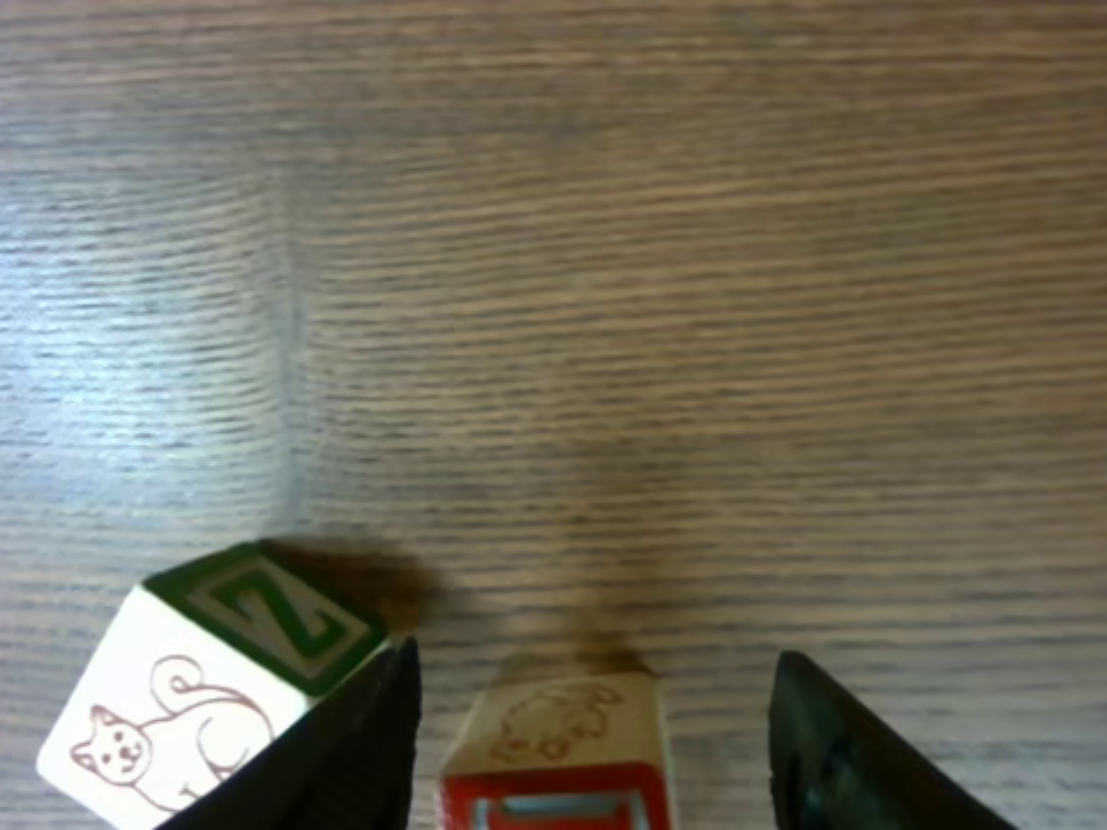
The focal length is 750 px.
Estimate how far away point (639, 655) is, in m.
0.124
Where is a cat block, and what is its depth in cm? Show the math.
Position in the image: (559, 757)
Opposite edges: (453, 751), (667, 751)
Apparent span = 667 - 453 = 214 px
Actual span: about 2.9 cm
Distance from the camera = focal length * actual span / apparent span = 750 * 2.9 / 214 = 10.2 cm
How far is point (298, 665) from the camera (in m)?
0.102
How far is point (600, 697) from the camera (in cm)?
11.6
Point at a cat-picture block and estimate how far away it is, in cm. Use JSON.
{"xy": [229, 644], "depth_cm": 9.8}
